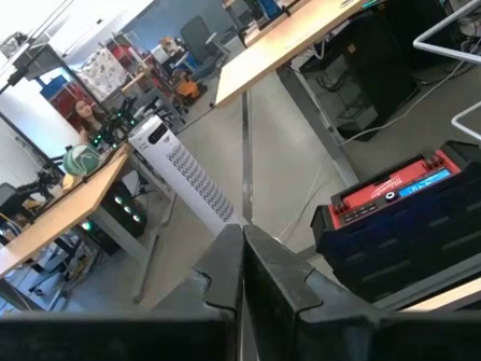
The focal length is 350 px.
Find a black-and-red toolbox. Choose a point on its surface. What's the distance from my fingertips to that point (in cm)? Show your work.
Where the fingertips would meet: pixel (243, 238), depth ≈ 11.0 cm
Black-and-red toolbox: pixel (428, 213), depth ≈ 99.1 cm
Forward = object depth - fingertip depth = 99.1 - 11.0 = 88.1 cm
Right of the fingertips ≈ 61.3 cm
Down from the fingertips ≈ 8.4 cm
Straight-line distance = √(forward² + right² + down²) = √(88.1² + 61.3² + 8.4²) = 107.7 cm
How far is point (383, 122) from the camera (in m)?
2.057
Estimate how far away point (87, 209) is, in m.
2.099
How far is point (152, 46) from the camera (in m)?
4.368
